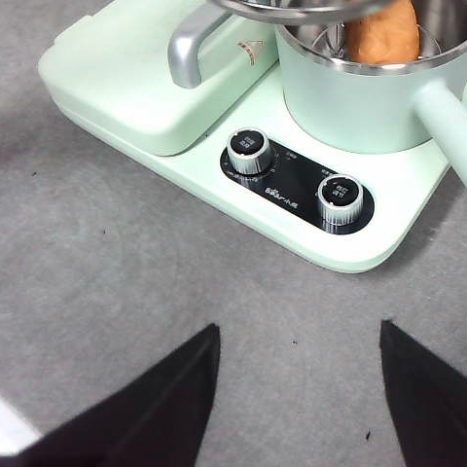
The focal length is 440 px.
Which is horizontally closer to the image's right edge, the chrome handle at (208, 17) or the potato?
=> the potato
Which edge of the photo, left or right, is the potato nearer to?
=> right
